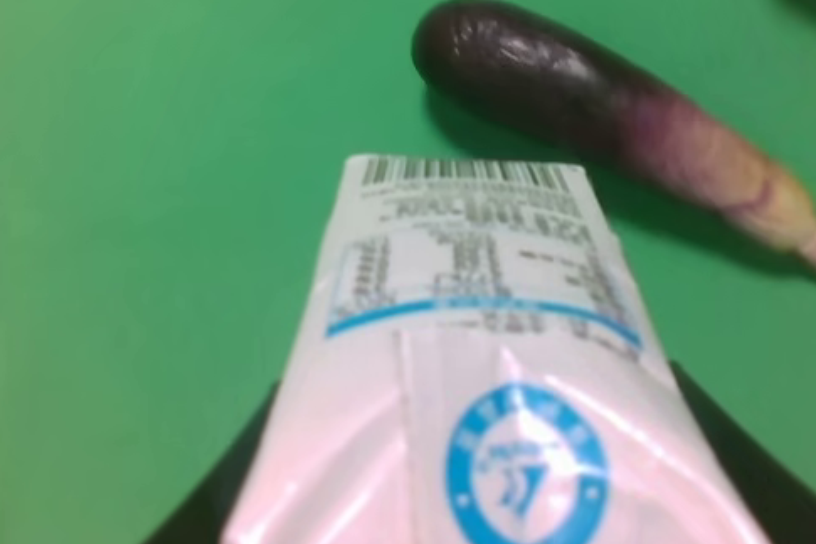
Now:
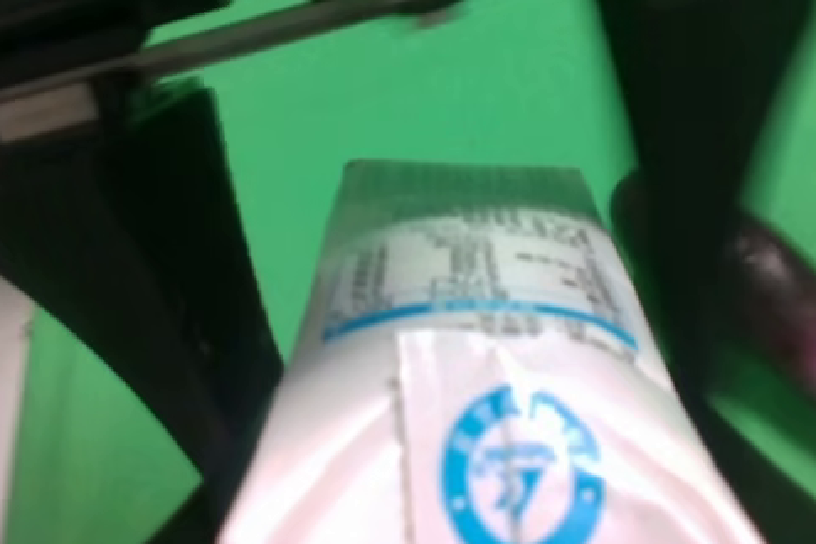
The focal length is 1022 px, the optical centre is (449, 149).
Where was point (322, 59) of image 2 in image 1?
out of view
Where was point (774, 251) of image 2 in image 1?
[575, 55]
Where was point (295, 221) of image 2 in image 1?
[108, 173]
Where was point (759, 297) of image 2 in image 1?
[571, 102]
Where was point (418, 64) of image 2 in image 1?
out of view
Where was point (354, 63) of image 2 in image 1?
out of view
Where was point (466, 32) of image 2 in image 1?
out of view
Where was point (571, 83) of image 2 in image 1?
out of view
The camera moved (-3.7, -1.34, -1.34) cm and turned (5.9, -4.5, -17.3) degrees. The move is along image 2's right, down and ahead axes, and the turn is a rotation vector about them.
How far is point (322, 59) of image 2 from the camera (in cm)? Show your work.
Match in image 1: out of view, so can't triangulate
Estimated depth: about 41.7 cm
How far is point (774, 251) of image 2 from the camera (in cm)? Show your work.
Match in image 1: (575, 55)
Lens distortion: small
Corrected for the turn = (575, 55) rotated by (-5.9, 4.5, 17.3) degrees = (663, 213)
Parallax in x = 663 - 774 = -111 px
Pixels from centre = 663 - 449 = 214 px
Depth = (focal length * move right - pixels from centre * move ahead) / parallax = (1022 * (-3.7) - 214 * (-1.34)) / (-111) = (-3781.4 - (-286.76)) / (-111) = -3494.64 / (-111) = 31.5 cm
